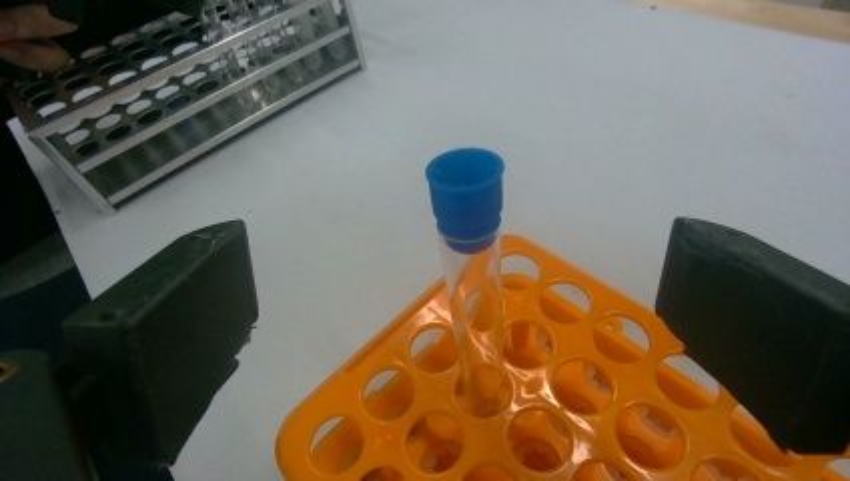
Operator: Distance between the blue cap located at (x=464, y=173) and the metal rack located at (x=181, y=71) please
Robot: About 11.4in.
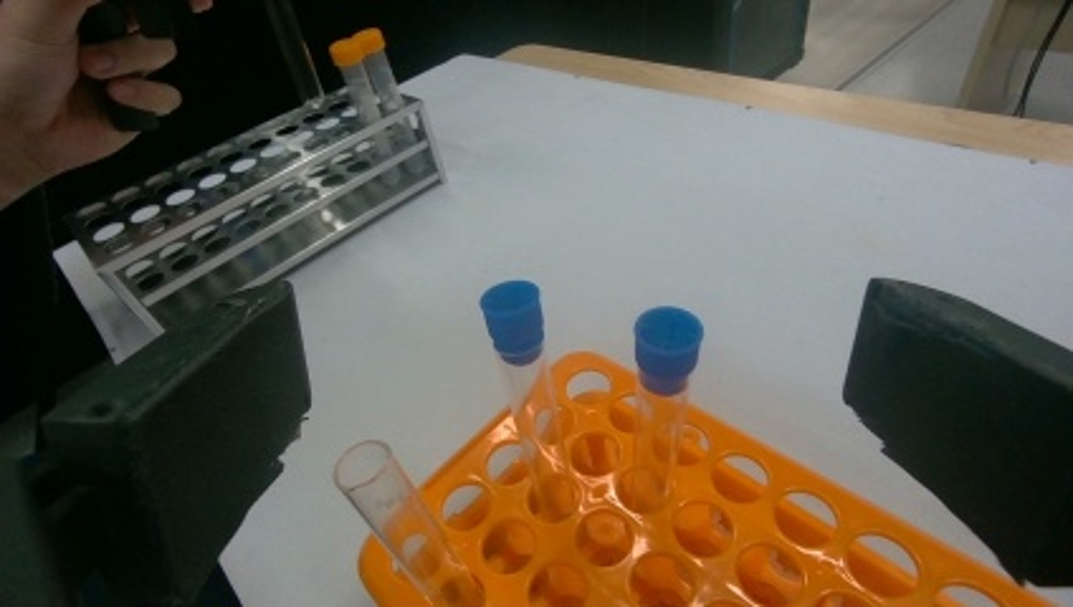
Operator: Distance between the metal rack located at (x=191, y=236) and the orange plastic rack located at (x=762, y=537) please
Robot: About 14.6in.
